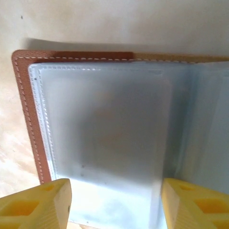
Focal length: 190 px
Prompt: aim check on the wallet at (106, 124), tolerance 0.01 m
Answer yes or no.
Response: no

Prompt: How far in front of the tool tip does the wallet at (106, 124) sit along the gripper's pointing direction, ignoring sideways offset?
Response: 0.7 cm from the fingertips.

